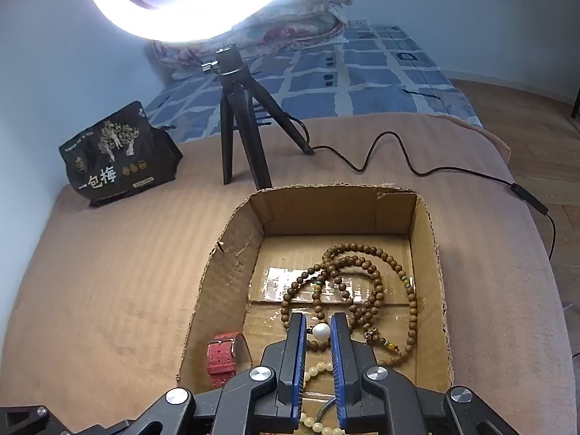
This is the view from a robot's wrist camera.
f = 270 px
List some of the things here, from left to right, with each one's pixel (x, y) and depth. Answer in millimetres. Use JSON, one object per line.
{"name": "black snack bag", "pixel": [121, 155], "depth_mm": 345}
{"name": "red wristwatch strap", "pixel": [221, 362], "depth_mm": 162}
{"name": "black tripod", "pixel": [239, 87], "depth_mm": 229}
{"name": "brown wooden bead necklace", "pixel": [362, 315], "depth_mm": 216}

